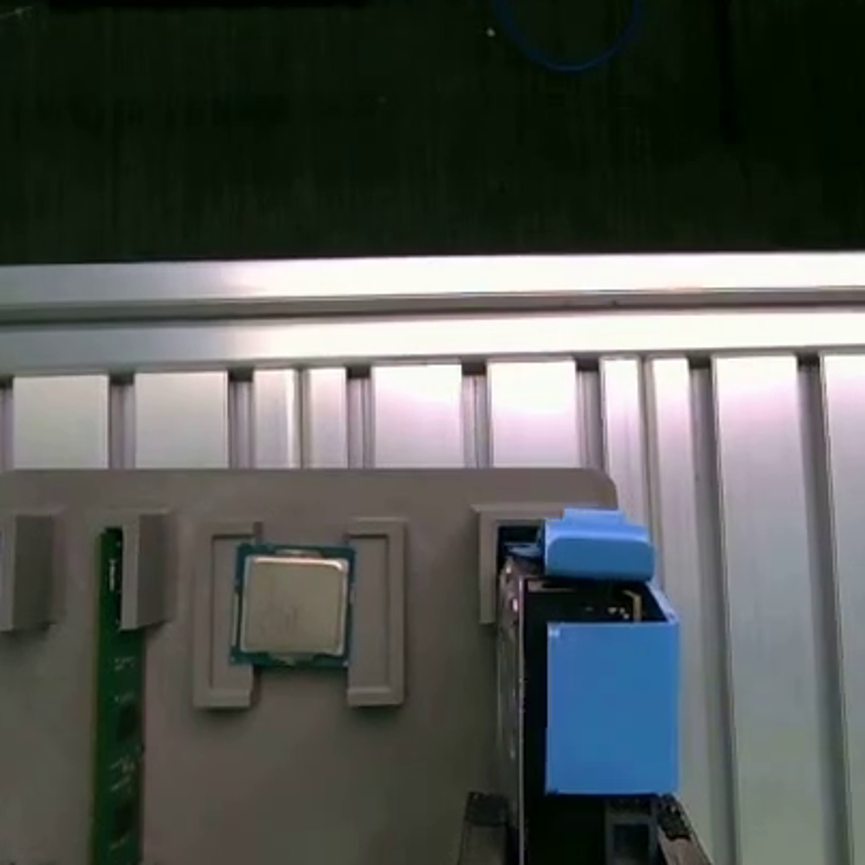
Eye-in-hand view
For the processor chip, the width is 3.4 cm.
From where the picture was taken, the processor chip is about 26.2 cm away.
